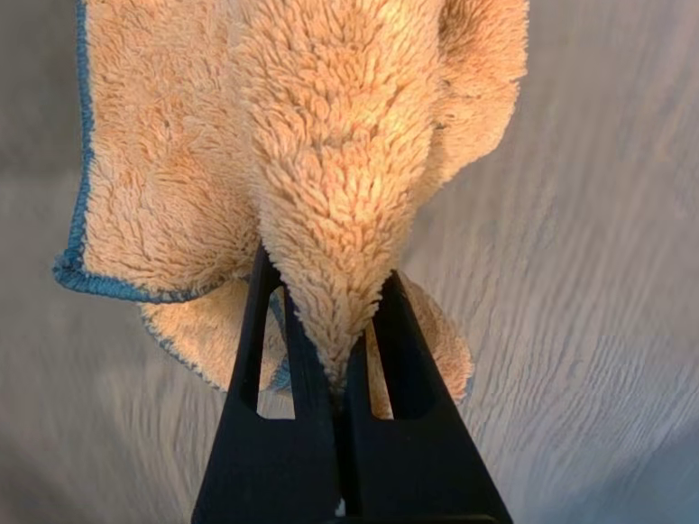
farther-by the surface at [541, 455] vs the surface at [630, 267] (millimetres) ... 116
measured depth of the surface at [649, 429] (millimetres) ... 422
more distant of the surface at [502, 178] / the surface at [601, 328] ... surface at [601, 328]
